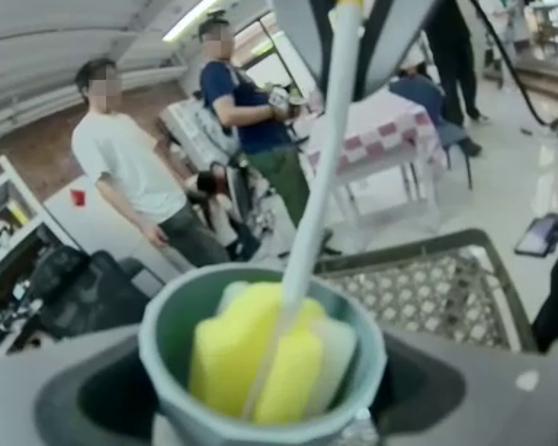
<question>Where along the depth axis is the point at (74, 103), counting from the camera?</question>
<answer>176.0 centimetres.</answer>
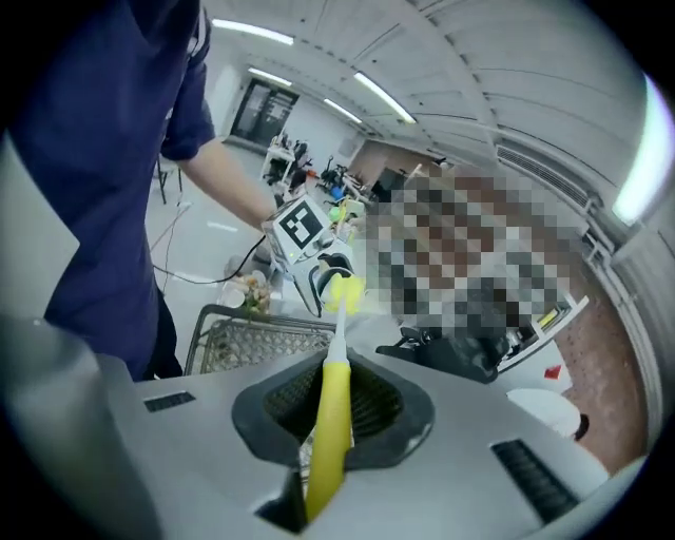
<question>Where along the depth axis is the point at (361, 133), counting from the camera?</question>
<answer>468.6 centimetres.</answer>
